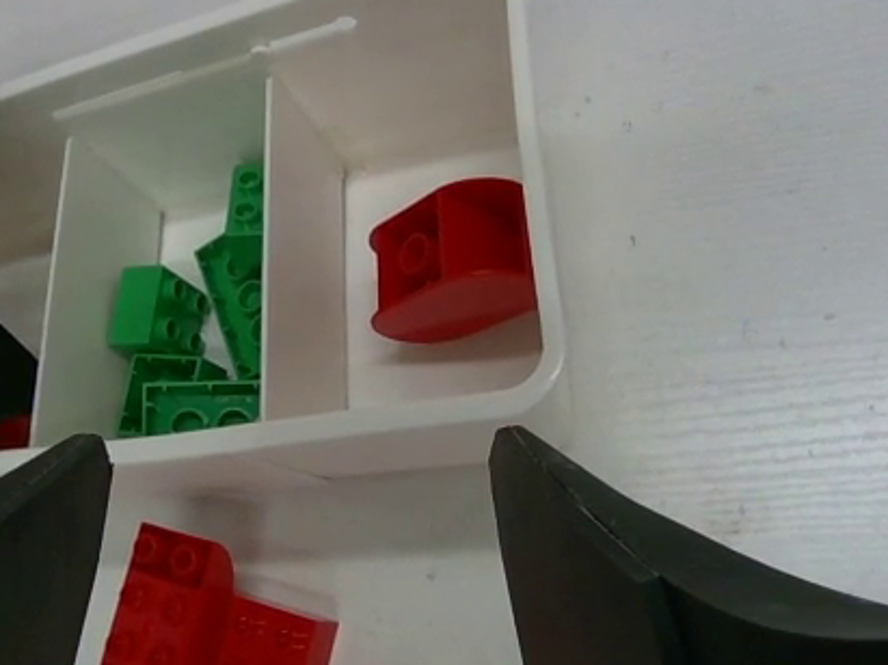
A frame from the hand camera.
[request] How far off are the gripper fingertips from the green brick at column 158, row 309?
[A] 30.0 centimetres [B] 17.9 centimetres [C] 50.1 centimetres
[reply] B
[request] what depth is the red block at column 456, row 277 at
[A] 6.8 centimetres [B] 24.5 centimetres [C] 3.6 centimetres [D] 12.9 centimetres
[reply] B
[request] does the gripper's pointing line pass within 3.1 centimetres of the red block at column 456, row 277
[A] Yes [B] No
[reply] B
